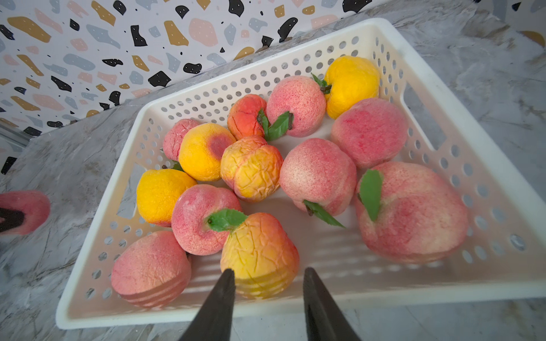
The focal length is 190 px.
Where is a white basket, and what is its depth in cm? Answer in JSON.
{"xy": [461, 274], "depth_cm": 15.0}
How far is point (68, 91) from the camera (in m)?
0.520
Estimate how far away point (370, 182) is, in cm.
13.0
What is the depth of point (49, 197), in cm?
40.3
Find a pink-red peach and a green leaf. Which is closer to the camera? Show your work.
Pink-red peach: pixel (319, 169), depth ≈ 16.3 cm
Green leaf: pixel (372, 180), depth ≈ 12.8 cm
Depths: 12.8 < 16.3
Closer: green leaf
